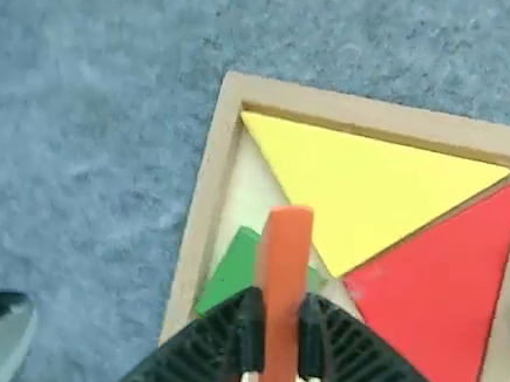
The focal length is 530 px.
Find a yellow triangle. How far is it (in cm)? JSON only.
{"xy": [373, 191], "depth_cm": 17.8}
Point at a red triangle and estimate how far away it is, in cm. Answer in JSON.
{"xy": [428, 294], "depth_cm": 17.1}
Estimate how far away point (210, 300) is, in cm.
18.9
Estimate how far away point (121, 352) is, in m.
0.206
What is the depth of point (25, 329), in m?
0.174
